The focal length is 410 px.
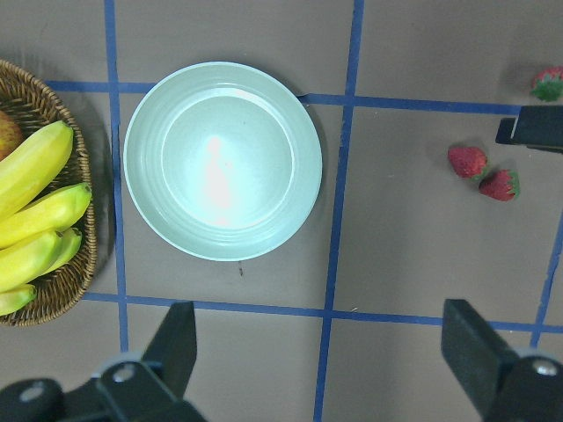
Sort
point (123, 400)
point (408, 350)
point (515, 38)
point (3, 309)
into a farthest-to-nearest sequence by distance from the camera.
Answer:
1. point (408, 350)
2. point (3, 309)
3. point (515, 38)
4. point (123, 400)

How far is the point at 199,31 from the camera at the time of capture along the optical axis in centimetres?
39.9

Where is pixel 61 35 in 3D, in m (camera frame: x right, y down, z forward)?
(-0.225, -0.172, 0.405)

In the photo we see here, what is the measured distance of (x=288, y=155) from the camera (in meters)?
0.418

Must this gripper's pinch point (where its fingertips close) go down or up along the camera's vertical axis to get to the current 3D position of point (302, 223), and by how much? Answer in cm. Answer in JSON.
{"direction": "up", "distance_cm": 2.4}

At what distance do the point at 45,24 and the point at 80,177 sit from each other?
0.153 metres

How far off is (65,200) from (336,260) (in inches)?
10.93

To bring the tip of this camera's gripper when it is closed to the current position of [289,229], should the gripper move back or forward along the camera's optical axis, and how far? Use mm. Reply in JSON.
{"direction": "forward", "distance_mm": 265}

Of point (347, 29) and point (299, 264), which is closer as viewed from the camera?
point (347, 29)

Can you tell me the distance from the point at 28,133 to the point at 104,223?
0.118m

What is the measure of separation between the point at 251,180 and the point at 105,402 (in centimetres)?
34.5

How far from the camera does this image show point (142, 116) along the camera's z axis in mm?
400

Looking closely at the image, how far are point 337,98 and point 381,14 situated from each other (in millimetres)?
87

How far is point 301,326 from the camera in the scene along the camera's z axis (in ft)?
1.567

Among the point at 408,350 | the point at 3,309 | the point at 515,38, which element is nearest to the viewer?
the point at 515,38

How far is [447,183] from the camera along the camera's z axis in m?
0.429

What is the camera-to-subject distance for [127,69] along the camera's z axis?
1.346 ft

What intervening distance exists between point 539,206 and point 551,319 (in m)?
0.136

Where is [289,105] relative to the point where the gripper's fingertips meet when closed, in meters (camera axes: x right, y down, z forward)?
(-0.010, -0.138, 0.236)

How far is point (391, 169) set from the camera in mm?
427

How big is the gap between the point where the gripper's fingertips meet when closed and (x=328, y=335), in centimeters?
34.0

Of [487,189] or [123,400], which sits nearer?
[123,400]

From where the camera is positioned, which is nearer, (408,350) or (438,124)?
(438,124)

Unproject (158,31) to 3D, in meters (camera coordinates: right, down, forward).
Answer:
(-0.126, -0.174, 0.400)

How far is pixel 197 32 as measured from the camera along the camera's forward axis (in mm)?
399

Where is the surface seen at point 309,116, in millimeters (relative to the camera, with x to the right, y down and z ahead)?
(20, -89, 393)

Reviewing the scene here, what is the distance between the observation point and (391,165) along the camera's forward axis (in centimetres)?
42.6
